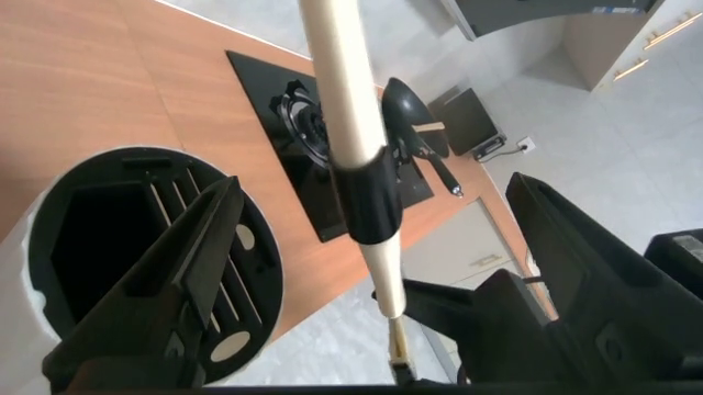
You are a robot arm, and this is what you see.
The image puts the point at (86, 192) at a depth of 17.6 cm.
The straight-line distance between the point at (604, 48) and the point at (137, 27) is 152.2 cm.
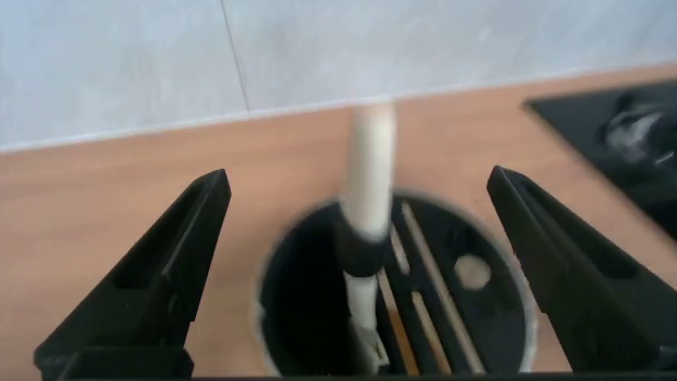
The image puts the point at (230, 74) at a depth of 63.3 cm.
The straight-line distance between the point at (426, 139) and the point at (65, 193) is 55.0 cm.
